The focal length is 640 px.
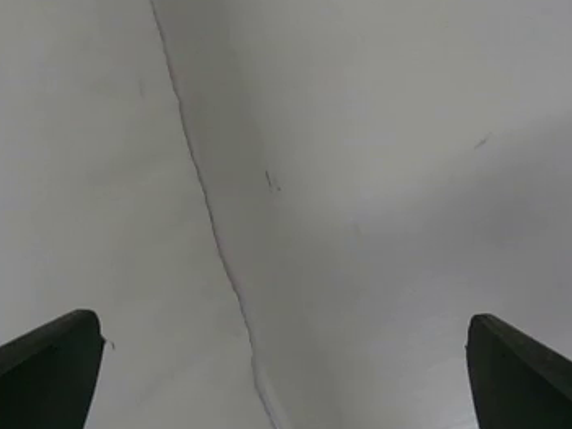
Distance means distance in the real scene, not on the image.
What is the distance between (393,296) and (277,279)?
65 mm

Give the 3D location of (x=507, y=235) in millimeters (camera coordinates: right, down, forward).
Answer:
(125, 12, 357)

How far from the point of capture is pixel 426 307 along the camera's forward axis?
0.355 m

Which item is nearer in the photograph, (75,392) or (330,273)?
(75,392)

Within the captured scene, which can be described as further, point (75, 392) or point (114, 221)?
point (114, 221)

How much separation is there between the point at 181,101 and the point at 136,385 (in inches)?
6.27

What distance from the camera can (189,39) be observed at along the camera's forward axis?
363 mm

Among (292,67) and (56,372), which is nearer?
(56,372)

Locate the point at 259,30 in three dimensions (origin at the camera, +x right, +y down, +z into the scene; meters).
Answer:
(-0.014, -0.103, 0.363)

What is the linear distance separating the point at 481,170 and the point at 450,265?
5.6cm

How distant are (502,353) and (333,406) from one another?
24.6 centimetres

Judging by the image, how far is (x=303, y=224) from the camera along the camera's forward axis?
14.06 inches

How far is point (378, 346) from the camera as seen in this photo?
354mm

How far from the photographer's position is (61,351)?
0.414ft

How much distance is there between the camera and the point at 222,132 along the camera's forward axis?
1.181 feet

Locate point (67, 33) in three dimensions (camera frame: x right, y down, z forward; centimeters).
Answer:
(-12.1, -10.0, 36.2)

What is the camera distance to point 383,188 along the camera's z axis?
14.11 inches

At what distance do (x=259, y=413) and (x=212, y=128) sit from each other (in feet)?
0.527

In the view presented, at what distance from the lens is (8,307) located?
0.355 meters

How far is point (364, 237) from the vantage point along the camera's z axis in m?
0.357

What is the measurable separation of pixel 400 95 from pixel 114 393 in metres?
0.230
